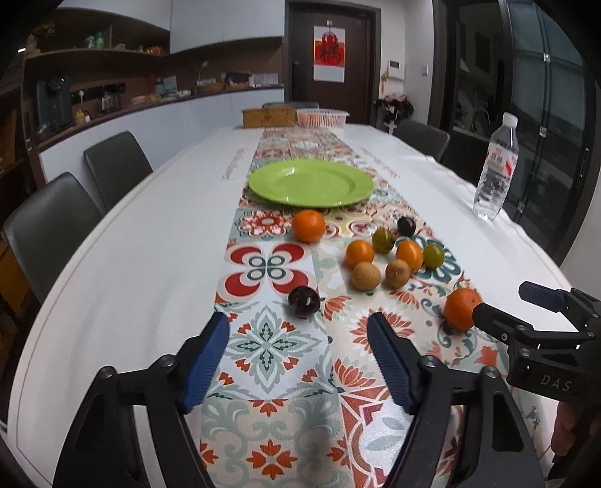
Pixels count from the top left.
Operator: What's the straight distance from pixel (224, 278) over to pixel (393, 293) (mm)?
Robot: 173
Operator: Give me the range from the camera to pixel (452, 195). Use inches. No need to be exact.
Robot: 17
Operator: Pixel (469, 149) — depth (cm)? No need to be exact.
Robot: 166
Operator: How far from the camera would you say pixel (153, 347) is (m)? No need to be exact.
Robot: 0.16
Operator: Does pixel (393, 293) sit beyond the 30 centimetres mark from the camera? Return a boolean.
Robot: False
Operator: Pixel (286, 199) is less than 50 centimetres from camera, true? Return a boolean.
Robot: True
